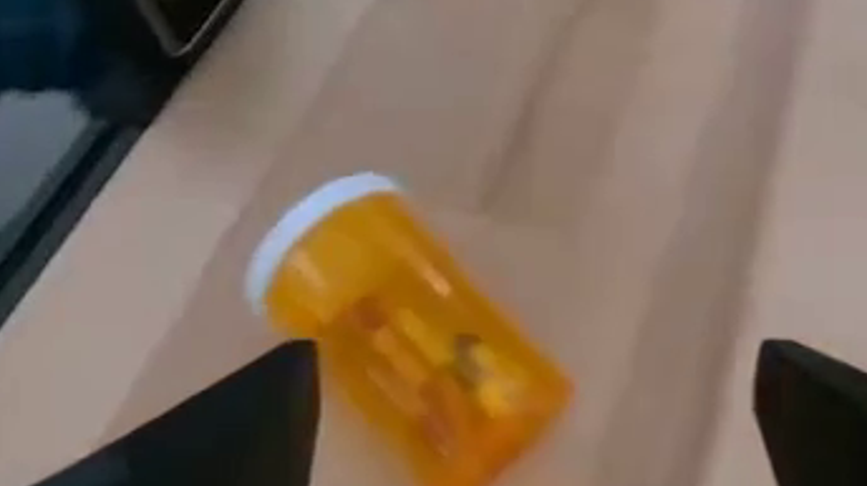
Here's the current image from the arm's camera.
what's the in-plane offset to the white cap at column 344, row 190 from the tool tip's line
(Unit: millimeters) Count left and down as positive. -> [36, -1]
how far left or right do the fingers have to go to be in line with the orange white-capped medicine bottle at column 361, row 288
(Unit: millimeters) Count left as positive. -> 31
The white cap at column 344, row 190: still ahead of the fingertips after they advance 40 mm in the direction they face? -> Yes
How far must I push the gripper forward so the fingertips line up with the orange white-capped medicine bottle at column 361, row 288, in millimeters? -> 67
